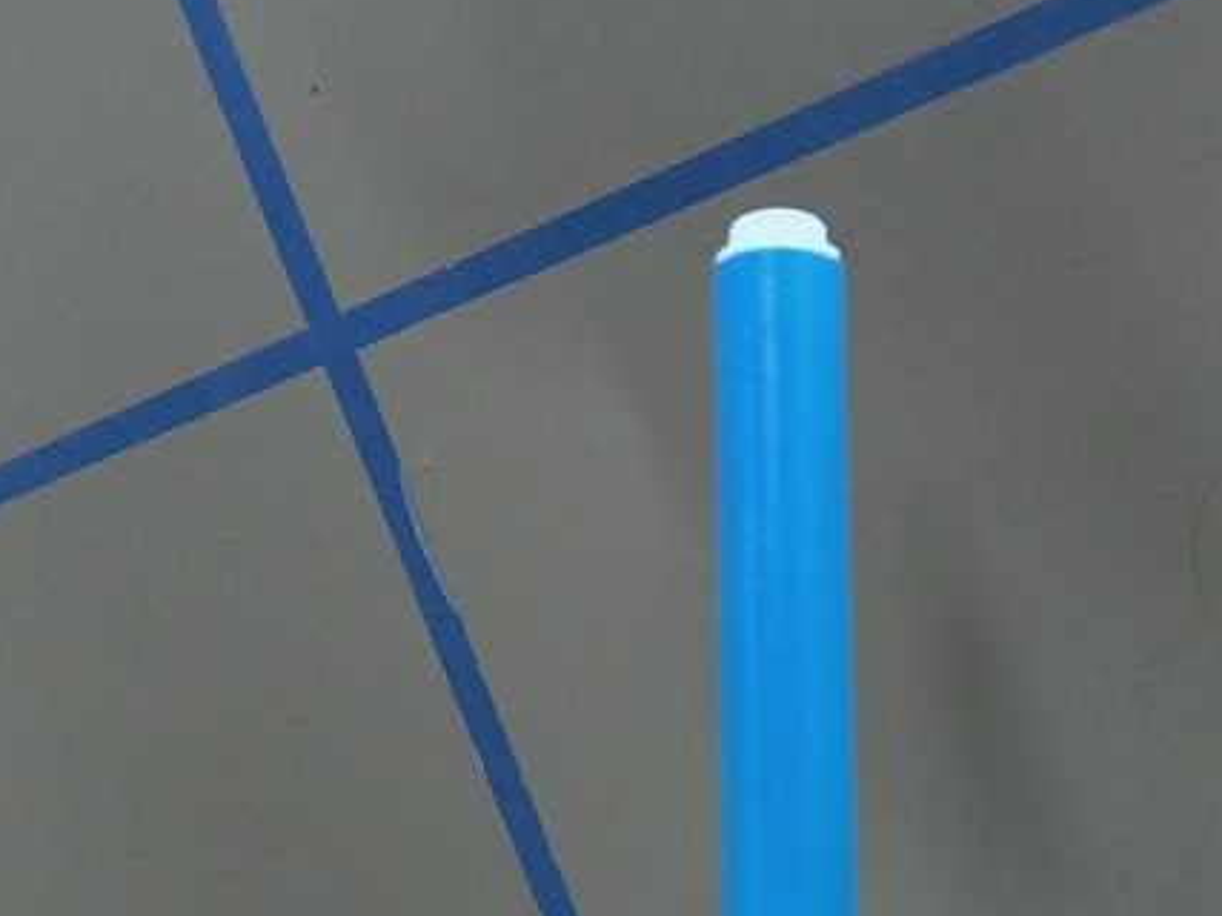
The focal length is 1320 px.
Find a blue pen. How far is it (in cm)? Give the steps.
Location: (779, 290)
Endpoints: (723, 655), (852, 652)
Span in pixels = sqrt((852 - 723)^2 + (655 - 652)^2) = 129 px
Real span ≈ 1.4 cm
Distance from the camera = focal length * real span / span in pixels = 1320 * 1.4 / 129 = 14.3 cm
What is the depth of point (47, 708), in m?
0.369
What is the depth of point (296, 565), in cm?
34.2
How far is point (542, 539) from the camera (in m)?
0.323
